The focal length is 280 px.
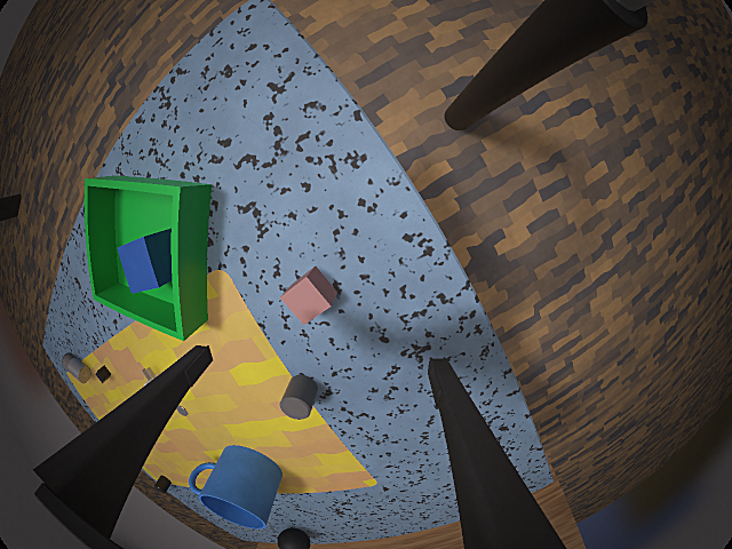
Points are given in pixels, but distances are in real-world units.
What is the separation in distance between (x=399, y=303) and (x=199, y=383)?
0.24 metres

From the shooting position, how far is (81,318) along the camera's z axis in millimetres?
262

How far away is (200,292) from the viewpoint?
0.704ft

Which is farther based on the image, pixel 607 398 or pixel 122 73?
pixel 607 398

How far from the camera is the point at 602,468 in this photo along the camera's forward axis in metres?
1.37

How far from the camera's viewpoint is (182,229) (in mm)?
171

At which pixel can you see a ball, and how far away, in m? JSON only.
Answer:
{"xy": [293, 539], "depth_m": 0.346}

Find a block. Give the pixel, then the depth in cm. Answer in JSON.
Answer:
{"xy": [309, 295], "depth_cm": 19.0}

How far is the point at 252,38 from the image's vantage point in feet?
0.51

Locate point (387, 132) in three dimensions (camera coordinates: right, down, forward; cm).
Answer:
(6.7, -45.3, 81.3)

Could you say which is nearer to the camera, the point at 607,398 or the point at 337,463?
the point at 337,463

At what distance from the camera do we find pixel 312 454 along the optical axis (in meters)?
0.29

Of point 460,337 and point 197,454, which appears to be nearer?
point 460,337

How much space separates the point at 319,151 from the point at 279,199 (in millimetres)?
46

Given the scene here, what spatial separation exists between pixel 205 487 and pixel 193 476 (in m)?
0.06

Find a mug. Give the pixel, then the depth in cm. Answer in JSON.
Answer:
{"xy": [239, 486], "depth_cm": 23.9}

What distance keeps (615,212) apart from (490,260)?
63.7 cm

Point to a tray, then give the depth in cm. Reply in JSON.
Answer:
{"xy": [137, 220], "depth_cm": 20.6}

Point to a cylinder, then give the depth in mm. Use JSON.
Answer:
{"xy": [299, 397], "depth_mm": 216}

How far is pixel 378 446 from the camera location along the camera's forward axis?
0.27 meters

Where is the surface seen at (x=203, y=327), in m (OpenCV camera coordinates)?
(-0.159, 0.052, 0.239)

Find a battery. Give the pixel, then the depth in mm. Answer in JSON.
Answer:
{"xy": [76, 367], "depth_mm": 271}

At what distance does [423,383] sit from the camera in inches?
9.45
